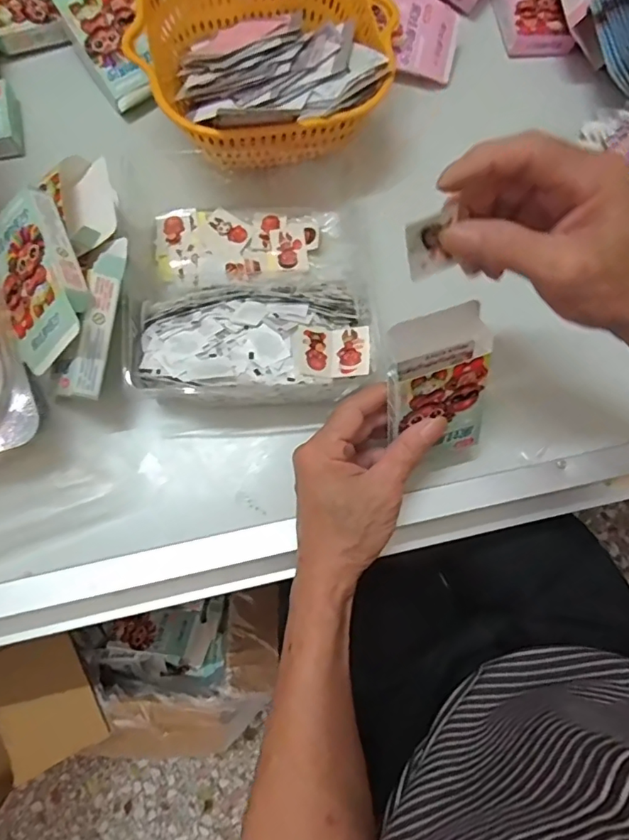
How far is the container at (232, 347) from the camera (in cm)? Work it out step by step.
Opposite edges: (124, 347), (373, 339)
Actual size ~ 19.6 cm
Apparent size = sqrt((373 - 124)**2 + (347 - 339)**2) = 249 px
Focal length ~ 530 px
Distance from the camera = focal length * actual size / apparent size = 530 * 19.6 / 249 = 41.7 cm
